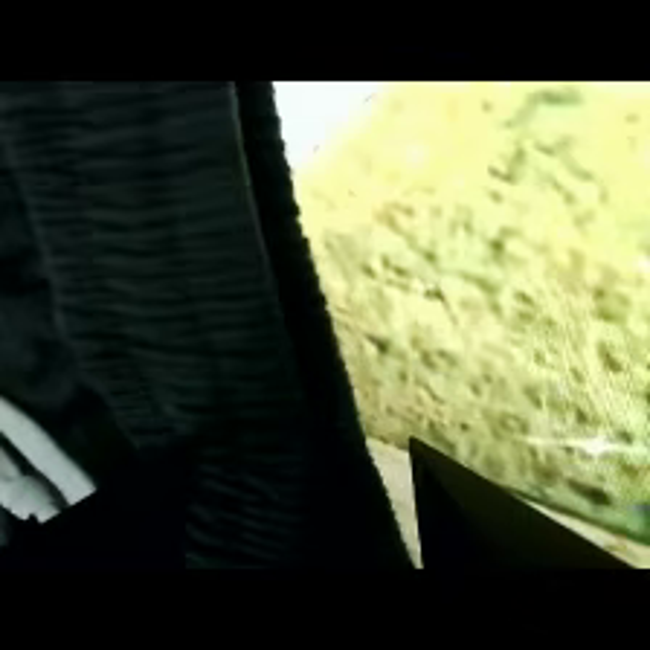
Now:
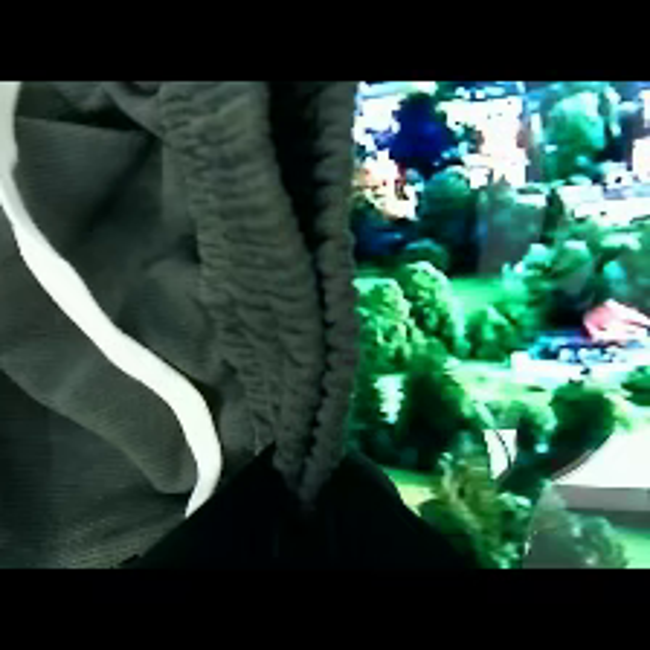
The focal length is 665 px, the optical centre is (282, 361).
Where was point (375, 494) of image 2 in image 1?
on the gripper
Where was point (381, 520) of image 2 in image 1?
on the gripper
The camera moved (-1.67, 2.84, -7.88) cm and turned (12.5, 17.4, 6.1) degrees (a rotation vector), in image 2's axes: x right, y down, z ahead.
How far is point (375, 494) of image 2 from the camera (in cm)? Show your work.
Match in image 1: it moves with the camera, so can't triangulate
Depth: about 12.8 cm
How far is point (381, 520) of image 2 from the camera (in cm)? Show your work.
Match in image 1: it moves with the camera, so can't triangulate
Depth: about 11.7 cm
